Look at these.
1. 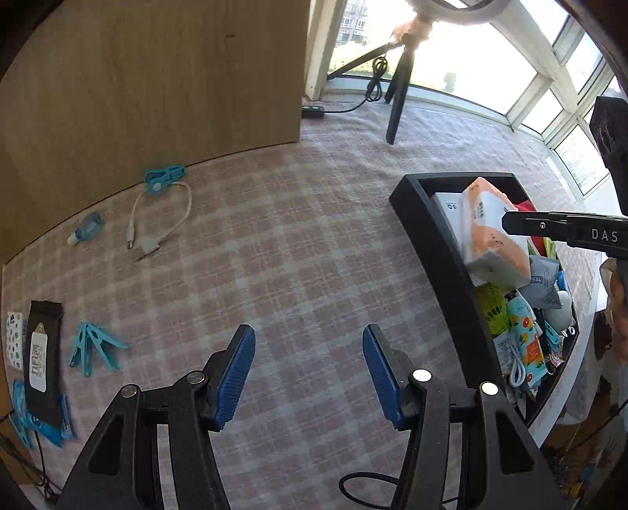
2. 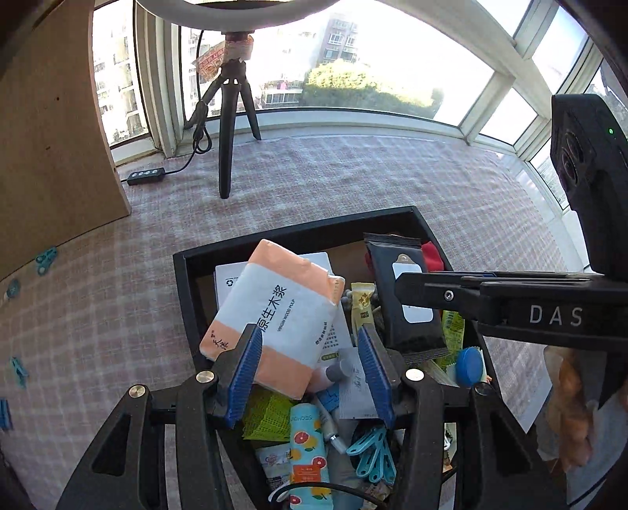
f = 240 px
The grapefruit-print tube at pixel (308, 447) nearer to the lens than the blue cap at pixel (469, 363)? Yes.
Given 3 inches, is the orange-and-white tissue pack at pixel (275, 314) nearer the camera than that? No.
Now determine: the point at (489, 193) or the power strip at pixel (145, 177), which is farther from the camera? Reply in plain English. the point at (489, 193)
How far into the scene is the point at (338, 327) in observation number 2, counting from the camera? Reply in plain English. Estimated at 8.9 inches.
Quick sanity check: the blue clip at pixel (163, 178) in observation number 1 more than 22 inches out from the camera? No.
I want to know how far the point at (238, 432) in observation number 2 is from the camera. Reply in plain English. About 6.4 inches.
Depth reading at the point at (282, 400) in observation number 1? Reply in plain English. Around 7.7 inches.
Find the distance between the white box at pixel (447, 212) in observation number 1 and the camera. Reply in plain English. The depth is 10.2 inches.
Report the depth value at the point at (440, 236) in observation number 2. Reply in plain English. Maybe 14.5 inches.
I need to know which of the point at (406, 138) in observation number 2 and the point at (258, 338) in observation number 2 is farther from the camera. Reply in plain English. The point at (406, 138) in observation number 2 is more distant.
